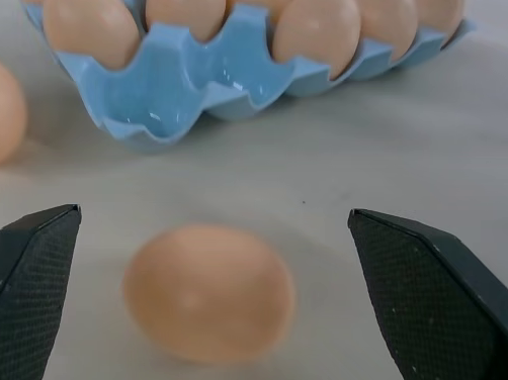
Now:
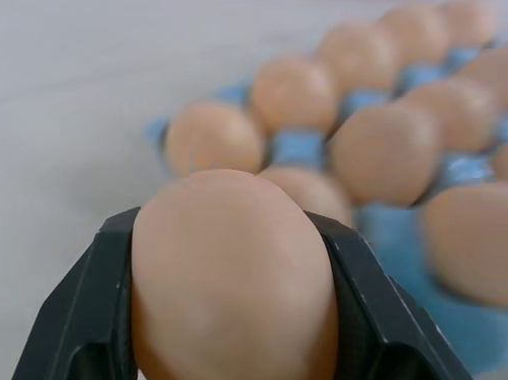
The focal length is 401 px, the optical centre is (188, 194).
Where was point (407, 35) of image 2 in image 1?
out of view
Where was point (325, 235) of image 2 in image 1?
on the gripper
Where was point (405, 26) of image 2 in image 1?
out of view
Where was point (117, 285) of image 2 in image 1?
on the gripper
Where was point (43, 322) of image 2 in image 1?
on the gripper
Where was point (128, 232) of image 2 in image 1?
on the gripper
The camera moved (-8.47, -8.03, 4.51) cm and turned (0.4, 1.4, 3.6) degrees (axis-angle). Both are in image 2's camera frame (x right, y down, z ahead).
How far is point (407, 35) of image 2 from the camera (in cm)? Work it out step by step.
In image 1: out of view, so can't triangulate
Estimated depth: about 19.6 cm
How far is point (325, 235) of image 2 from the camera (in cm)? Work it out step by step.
In image 1: it moves with the camera, so can't triangulate
Estimated depth: about 7.8 cm
